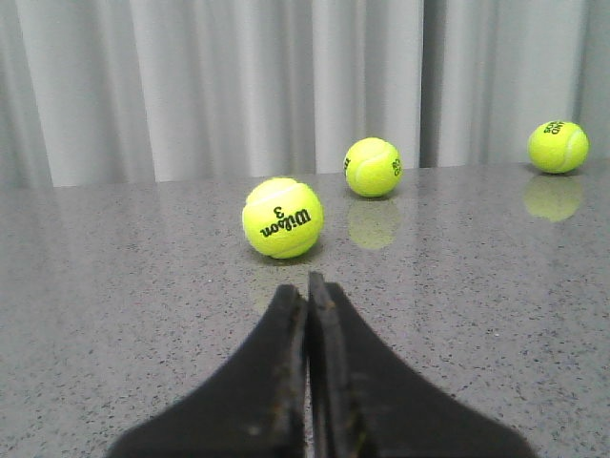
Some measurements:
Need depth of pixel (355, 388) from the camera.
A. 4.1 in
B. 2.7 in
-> B
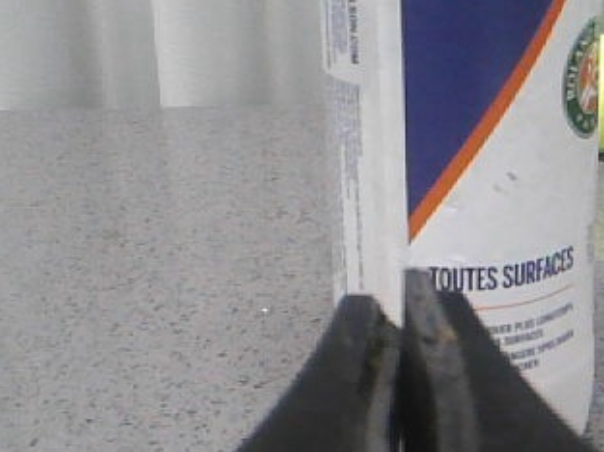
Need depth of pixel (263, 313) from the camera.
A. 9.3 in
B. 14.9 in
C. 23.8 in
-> B
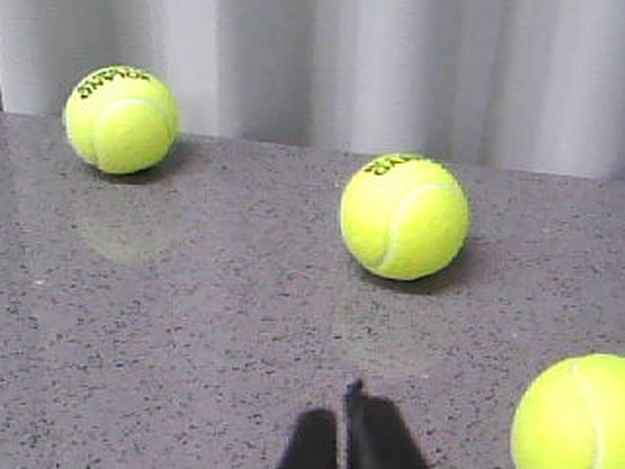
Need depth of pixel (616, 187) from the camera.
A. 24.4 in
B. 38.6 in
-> A
